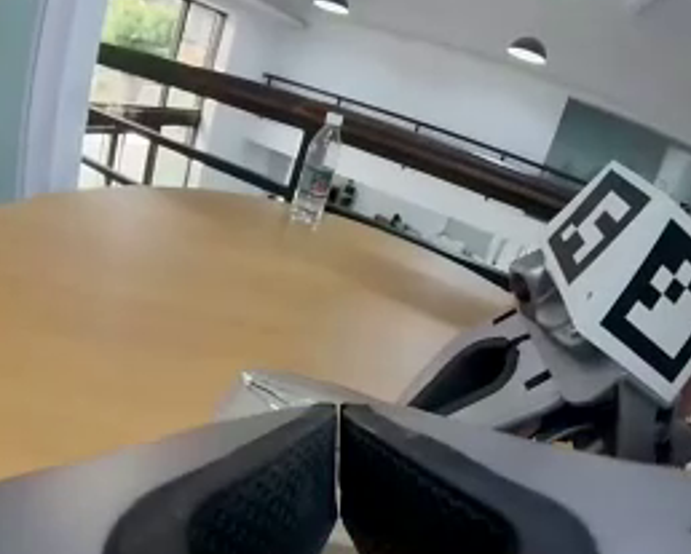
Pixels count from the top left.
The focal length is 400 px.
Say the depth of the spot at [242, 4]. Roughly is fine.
The depth is 475 centimetres.
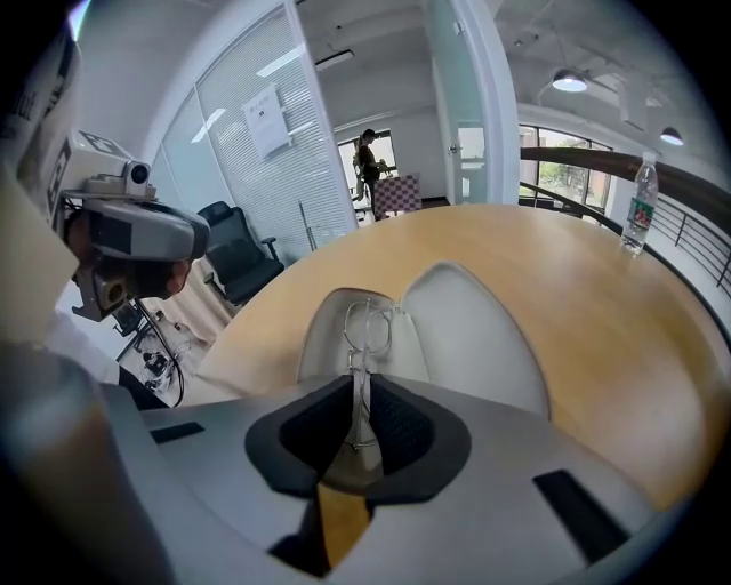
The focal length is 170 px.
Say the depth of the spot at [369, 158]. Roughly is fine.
The depth is 232 centimetres.
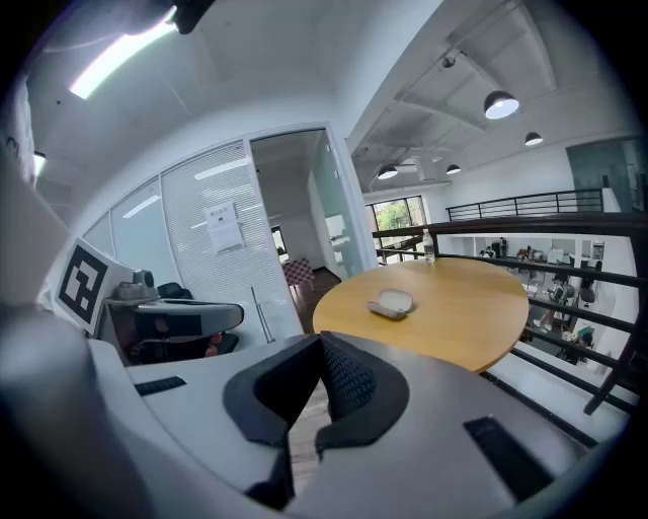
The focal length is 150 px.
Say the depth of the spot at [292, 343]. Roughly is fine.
The depth is 9 centimetres.
